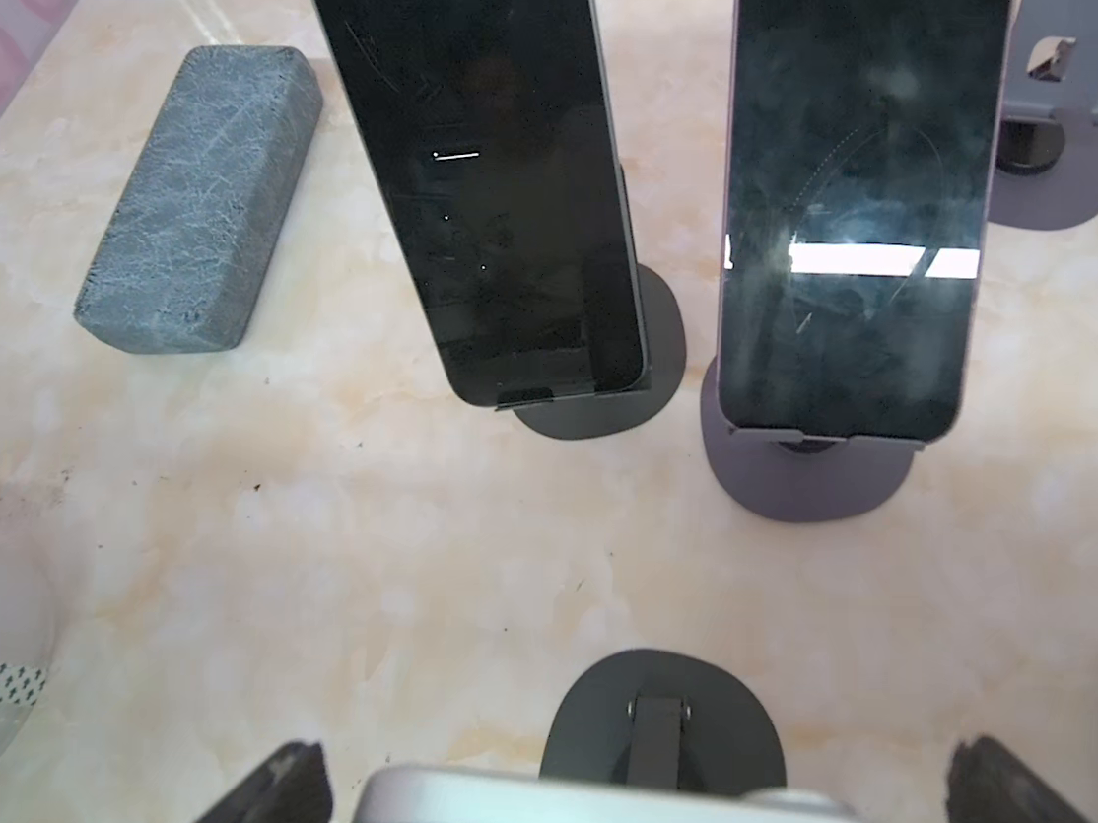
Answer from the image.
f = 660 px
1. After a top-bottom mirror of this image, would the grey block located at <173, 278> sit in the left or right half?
left
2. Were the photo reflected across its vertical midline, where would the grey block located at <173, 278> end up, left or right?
right
